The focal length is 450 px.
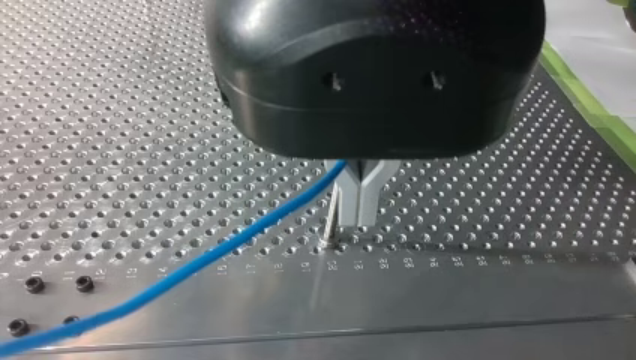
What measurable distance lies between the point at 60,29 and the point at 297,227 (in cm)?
40.4

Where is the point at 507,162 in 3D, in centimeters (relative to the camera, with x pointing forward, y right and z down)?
(45.7, 18.4, -3.1)

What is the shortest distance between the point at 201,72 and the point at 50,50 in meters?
0.166

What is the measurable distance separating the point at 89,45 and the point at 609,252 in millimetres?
566

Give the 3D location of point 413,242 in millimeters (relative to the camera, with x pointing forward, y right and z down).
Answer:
(365, 72, 39)

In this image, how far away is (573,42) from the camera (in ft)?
2.318

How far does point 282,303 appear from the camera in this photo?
31.0 cm

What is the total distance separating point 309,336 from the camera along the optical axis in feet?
0.970

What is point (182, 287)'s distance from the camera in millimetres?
309

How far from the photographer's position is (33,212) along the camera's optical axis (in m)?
0.339

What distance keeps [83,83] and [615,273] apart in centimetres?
52.0

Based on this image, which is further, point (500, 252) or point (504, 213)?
point (504, 213)

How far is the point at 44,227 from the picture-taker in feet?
1.085

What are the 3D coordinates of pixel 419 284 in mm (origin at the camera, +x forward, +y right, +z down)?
(336, 71, 66)

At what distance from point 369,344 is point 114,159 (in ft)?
0.857

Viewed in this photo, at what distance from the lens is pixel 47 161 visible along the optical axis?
0.379 meters

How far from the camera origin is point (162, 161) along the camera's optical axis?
1.300 ft

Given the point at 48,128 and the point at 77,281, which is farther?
the point at 48,128

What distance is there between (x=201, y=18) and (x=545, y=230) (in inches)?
19.15

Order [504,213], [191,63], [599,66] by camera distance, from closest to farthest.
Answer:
1. [504,213]
2. [191,63]
3. [599,66]

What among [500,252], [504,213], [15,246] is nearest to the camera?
[15,246]

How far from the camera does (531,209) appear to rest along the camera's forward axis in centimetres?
41.3
